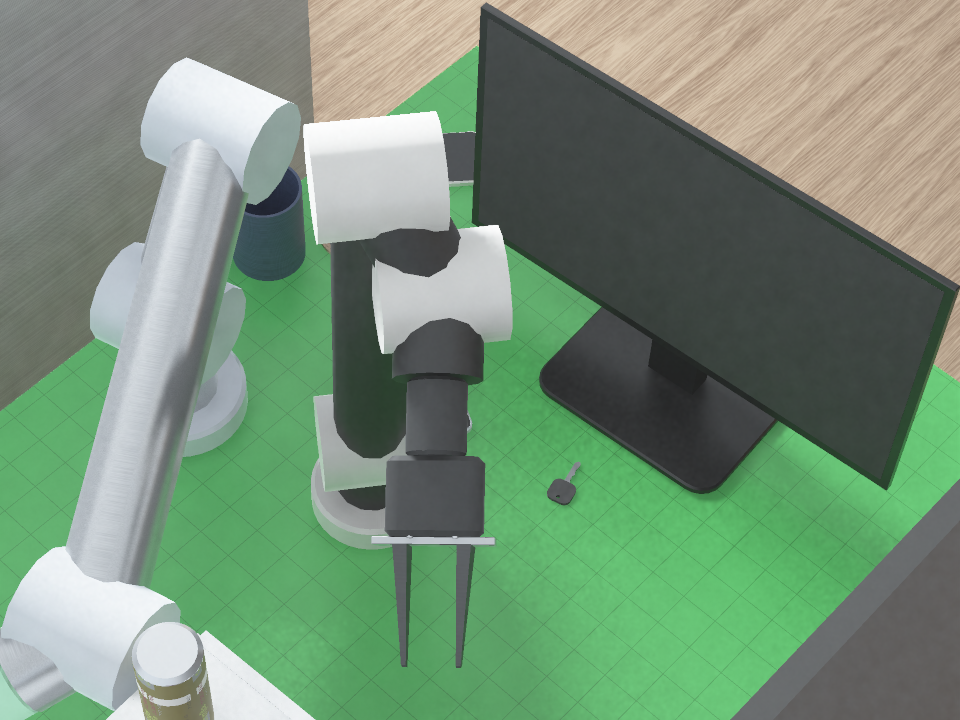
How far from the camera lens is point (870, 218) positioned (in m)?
3.357

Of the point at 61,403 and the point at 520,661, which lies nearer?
the point at 520,661

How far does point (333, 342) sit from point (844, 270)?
0.444m

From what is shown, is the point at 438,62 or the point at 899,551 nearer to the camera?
the point at 899,551

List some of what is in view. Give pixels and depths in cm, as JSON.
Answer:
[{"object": "monitor", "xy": [695, 276], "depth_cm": 199.7}]

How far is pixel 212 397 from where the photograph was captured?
2.103m

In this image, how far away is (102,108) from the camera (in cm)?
247.4

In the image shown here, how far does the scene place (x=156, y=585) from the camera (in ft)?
6.631

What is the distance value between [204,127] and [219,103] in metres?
0.026

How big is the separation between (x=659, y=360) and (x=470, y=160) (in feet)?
1.109

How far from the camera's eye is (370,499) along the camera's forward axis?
201.9 cm

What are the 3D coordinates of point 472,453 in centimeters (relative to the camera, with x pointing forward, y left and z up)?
(211.7, 0.7, -9.2)

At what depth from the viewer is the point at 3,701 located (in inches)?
68.44

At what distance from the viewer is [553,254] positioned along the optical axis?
2.132 m

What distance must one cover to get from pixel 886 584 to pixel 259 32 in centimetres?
142.5

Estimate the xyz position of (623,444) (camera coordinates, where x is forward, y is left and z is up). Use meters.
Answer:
(2.120, -0.142, -0.084)

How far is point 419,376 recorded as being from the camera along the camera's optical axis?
160.8 cm

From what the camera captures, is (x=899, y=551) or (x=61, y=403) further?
(x=61, y=403)
